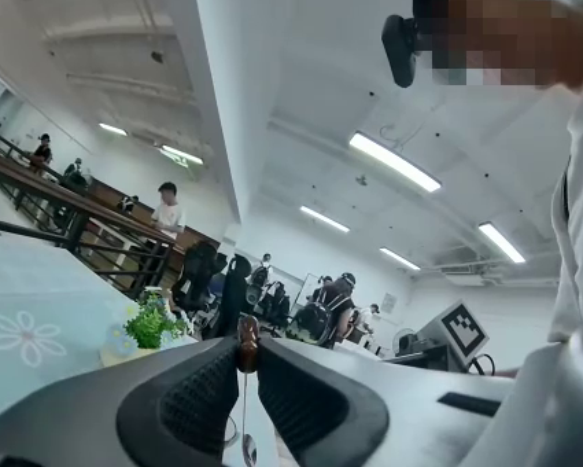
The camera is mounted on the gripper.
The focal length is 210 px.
Q: Say which is nearer to the lens: pixel (x=273, y=214) or pixel (x=361, y=81). Answer in a sentence.
A: In the comparison between pixel (x=273, y=214) and pixel (x=361, y=81), the closer to the camera is pixel (x=361, y=81).
Q: How far does the camera sit from pixel (x=200, y=198)? Answer in a sentence.
A: Pixel (x=200, y=198) lies at roughly 5.30m from the camera.
Q: Which has the lower depth value, pixel (x=318, y=122) or pixel (x=417, y=124)? Answer in a sentence.
A: In the comparison between pixel (x=318, y=122) and pixel (x=417, y=124), the closer to the camera is pixel (x=417, y=124).
Q: How far away does pixel (x=357, y=176) sit from the point where this was shot? Answer in a sentence.
A: The distance from the camera to pixel (x=357, y=176) is 3.88m.
Q: At what distance from the camera does pixel (x=380, y=192) appear? Answer in a sentence.
A: The camera depth at pixel (x=380, y=192) is 4.06m.
Q: Next, the distance between pixel (x=200, y=198) and pixel (x=357, y=176). Answer in a sentence.
A: Measured point to point, pixel (x=200, y=198) and pixel (x=357, y=176) are 3.98m apart.
Q: I'd like to know the distance between pixel (x=417, y=124) and pixel (x=273, y=214). Answer in a sentence.
A: A string stretched from pixel (x=417, y=124) to pixel (x=273, y=214) would measure 4.01m.
